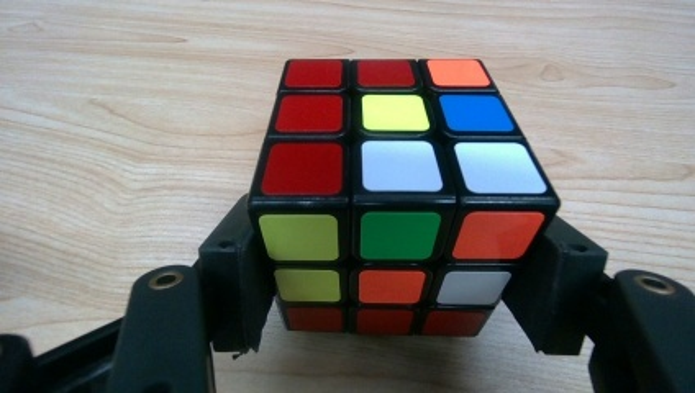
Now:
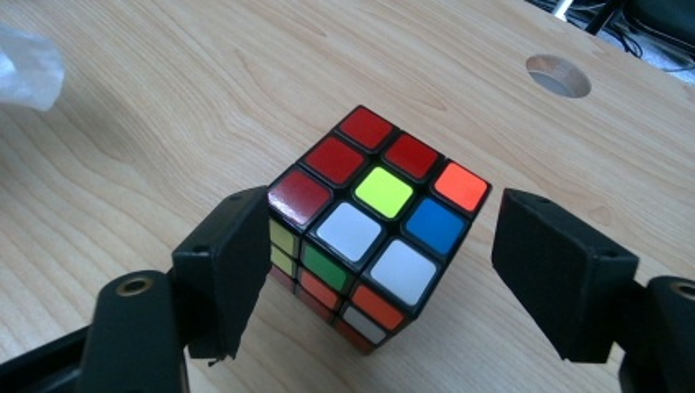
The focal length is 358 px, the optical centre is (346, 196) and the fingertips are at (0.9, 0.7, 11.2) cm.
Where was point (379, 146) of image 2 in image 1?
[345, 80]
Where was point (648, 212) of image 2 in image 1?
[584, 50]
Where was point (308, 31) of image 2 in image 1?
[164, 44]
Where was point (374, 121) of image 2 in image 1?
[319, 65]
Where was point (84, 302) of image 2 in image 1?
out of view
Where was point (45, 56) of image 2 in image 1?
out of view
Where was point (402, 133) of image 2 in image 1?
[355, 61]
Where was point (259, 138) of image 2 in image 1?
[175, 178]
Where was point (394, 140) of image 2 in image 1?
[354, 68]
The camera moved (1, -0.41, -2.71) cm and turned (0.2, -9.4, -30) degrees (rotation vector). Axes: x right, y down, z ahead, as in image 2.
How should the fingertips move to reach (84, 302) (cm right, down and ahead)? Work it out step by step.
In image 1: out of view, so can't triangulate
Depth ≈ 13.1 cm
Right of the camera = (x - centre x) × depth / focal length = (84 - 346) × 13.1 / 358 = -9.6 cm
Down from the camera = (y - centre y) × depth / focal length = (302 - 196) × 13.1 / 358 = 3.9 cm
Offset = (right, down, depth) - fingertips = (-9.6, 3.9, 13.1) - (0.9, 0.7, 11.2) = (-10.5, 3.2, 1.9) cm
Between the fingers? no
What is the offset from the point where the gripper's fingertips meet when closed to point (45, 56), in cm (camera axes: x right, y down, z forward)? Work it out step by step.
In image 1: out of view, so can't triangulate
Depth ≈ 12.3 cm
Right of the camera ≈ -10.5 cm
Down from the camera ≈ -4.9 cm
Offset = (right, down, depth) - fingertips = (-10.5, -4.9, 12.3) - (0.9, 0.7, 11.2) = (-11.4, -5.6, 1.1) cm
Between the fingers? no
